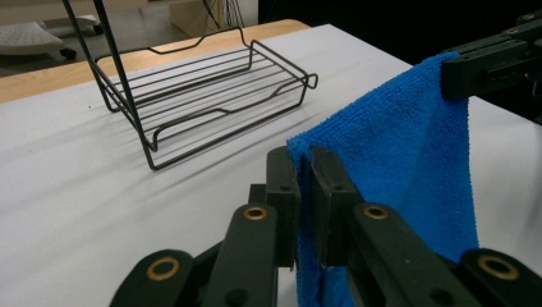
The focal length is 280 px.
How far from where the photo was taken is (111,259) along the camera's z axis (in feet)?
0.642

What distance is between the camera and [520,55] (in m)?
0.147

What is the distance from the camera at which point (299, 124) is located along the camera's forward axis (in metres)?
0.329

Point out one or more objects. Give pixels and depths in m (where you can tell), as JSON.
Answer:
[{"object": "rack", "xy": [205, 96], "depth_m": 0.347}, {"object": "cloth", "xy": [395, 147]}]

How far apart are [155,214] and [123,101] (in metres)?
0.094

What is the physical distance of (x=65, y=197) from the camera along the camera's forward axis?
226mm

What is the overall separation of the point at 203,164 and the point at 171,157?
0.032 metres

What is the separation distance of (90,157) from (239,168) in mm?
140

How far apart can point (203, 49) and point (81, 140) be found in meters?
0.270

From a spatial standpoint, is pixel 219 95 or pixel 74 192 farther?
pixel 219 95

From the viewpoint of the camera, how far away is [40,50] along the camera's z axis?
1362mm

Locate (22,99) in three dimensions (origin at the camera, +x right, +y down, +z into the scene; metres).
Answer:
(-0.274, -0.060, 0.303)

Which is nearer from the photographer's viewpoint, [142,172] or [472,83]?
[472,83]

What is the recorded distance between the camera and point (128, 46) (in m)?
1.627

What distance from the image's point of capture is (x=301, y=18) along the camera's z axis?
1.361 metres

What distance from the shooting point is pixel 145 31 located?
179.1 cm

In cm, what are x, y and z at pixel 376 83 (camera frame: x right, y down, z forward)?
(16.0, -10.7, 42.2)

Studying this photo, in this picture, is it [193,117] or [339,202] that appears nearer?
[339,202]
